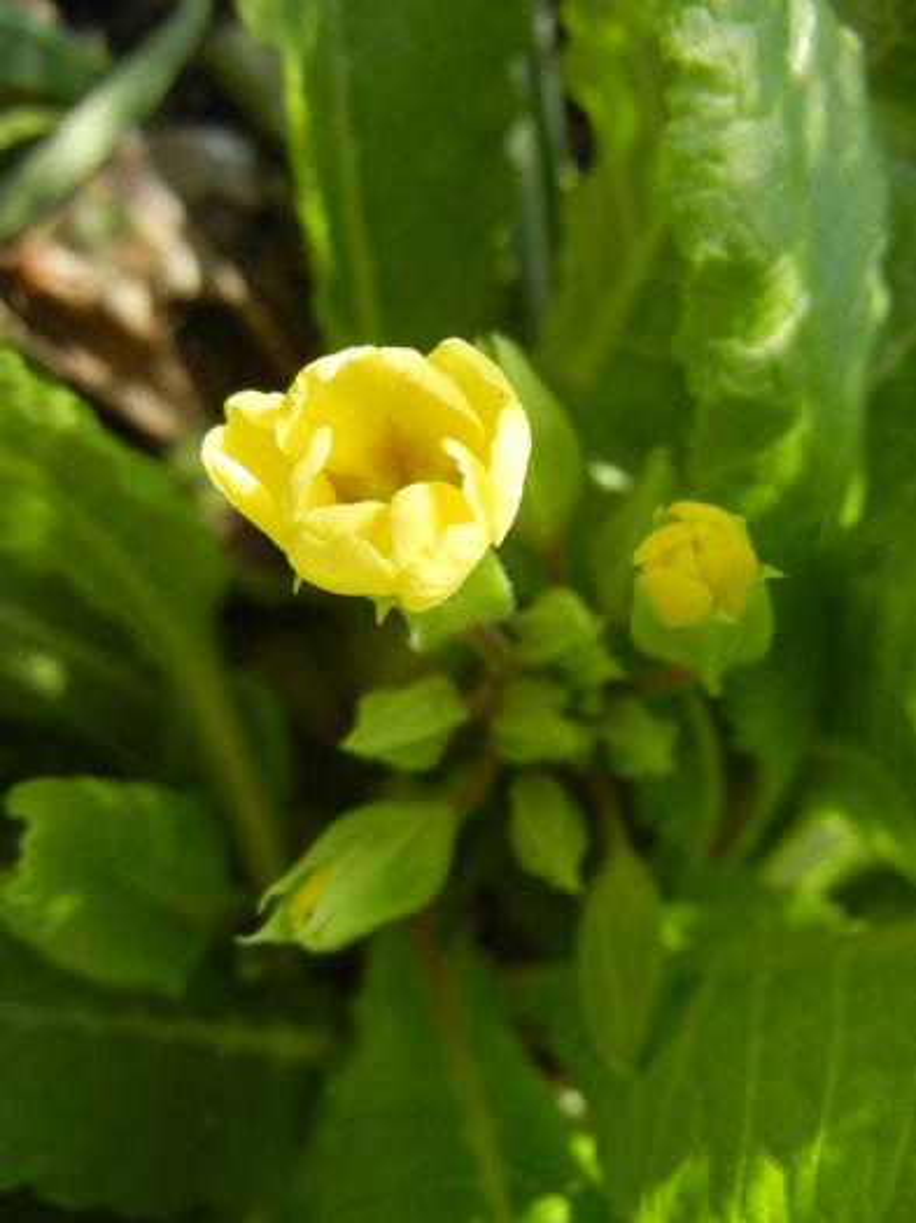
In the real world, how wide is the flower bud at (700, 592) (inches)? 0.4
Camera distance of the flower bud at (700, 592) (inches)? 6.5
